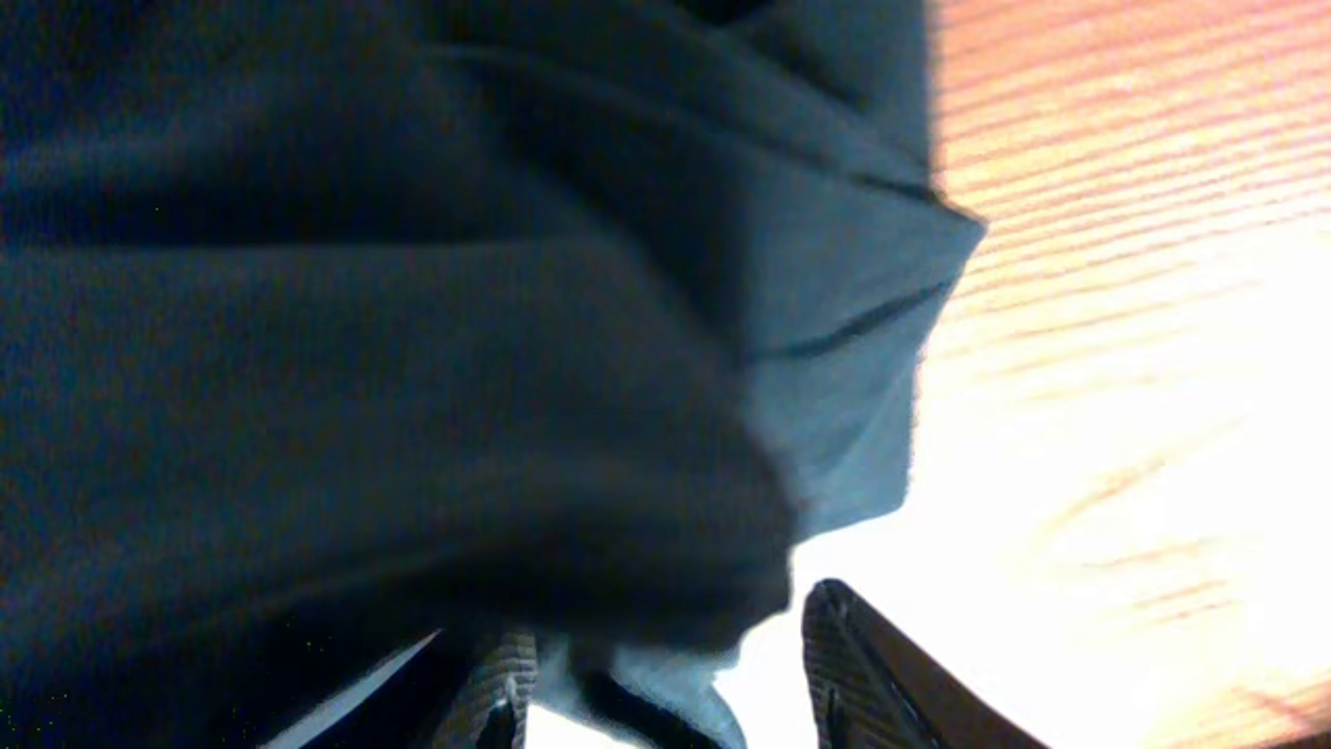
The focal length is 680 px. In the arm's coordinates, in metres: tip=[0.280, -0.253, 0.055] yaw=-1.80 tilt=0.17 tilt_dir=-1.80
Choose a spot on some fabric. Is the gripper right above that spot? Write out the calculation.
Fabric: pixel (479, 271)
Spot straight below the gripper: (625, 431)
Gap right in the picture ≈ -0.027 m
Gap up in the picture ≈ 0.032 m
Picture right, in the arm's axes = (cos(yaw), sin(yaw)) = (cos(-1.80), sin(-1.80)) = (-0.227, -0.974)
Picture up, in the arm's axes = (-sin(yaw), cos(yaw)) = (0.974, -0.227)
Move = gap right · picture right + gap up · picture up = -0.027 · (-0.227, -0.974) + 0.032 · (0.974, -0.227) = (0.037, 0.019) m
Target = tip + move = (0.280, -0.253) + (0.037, 0.019) = (0.317, -0.234) m
Distance to move = √(0.037² + 0.019²) = 0.042 m
Lined up (within 0.02 m)? 0.042 ≥ 0.02, so no
